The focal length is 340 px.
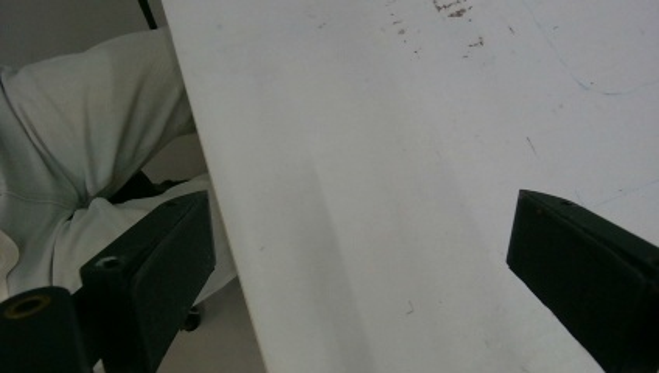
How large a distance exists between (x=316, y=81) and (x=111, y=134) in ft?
0.989

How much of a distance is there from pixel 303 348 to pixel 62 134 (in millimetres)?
385

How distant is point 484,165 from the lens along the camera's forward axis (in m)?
0.255

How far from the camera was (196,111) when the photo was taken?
264mm

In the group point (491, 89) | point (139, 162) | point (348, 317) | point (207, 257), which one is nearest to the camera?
point (207, 257)

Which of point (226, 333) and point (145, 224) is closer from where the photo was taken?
point (145, 224)

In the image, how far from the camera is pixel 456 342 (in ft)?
0.723

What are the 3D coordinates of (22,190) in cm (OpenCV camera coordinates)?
(-31.7, 0.4, 34.7)

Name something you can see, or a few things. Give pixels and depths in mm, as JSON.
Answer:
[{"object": "bare white sheet", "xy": [404, 156], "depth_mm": 256}]

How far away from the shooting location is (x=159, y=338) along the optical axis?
6.9 cm

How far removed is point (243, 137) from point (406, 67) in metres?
0.144

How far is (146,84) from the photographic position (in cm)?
42.8

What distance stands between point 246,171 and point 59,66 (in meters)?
0.342

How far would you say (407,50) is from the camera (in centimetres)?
28.2

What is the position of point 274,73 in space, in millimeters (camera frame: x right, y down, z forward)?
(-44, -91, 274)

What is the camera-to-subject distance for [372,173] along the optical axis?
9.91 inches

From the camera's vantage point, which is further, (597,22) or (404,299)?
(597,22)

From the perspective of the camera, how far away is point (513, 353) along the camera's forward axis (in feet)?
0.719
